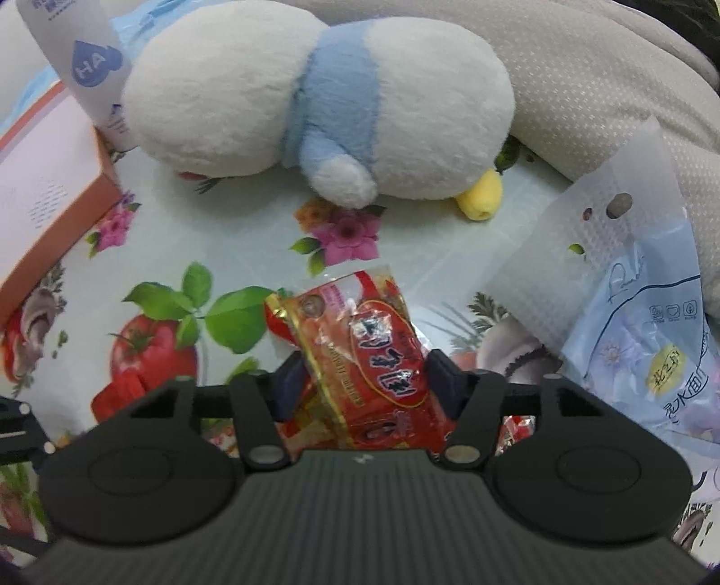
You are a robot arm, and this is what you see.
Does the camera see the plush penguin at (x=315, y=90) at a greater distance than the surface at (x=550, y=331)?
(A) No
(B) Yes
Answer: A
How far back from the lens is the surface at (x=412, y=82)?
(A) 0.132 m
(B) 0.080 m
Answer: A
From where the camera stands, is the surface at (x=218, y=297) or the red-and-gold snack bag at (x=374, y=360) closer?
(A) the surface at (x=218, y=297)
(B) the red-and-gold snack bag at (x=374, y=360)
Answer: B
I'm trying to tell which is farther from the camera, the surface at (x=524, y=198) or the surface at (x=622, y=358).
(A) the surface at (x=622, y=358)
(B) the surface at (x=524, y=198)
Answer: B
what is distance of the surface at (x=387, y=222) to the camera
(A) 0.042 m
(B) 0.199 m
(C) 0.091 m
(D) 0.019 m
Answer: B
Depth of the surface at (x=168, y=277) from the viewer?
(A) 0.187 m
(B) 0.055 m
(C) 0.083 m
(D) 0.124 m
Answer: A
